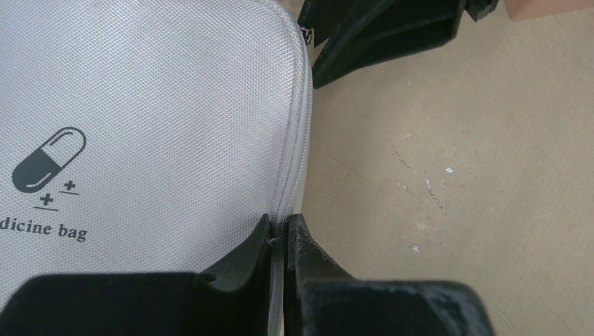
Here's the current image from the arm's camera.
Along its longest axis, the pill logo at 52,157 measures 4.4 centimeters.
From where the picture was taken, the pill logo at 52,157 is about 15.6 centimeters away.
